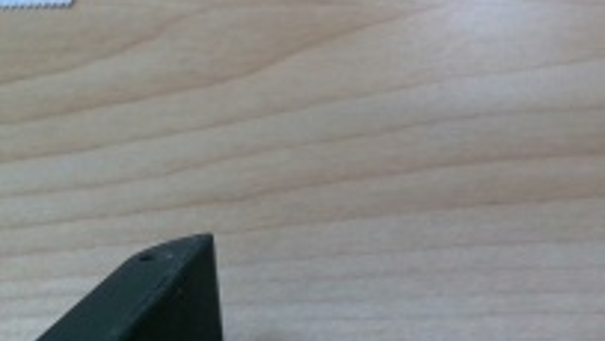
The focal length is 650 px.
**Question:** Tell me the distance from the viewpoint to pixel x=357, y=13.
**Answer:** around 0.152 m

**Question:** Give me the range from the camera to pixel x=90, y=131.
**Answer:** around 0.145 m

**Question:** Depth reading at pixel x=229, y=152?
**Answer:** around 0.135 m

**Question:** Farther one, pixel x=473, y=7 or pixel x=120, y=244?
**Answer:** pixel x=473, y=7

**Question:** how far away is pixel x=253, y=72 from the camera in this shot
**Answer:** around 0.147 m

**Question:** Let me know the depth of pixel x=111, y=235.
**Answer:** around 0.129 m

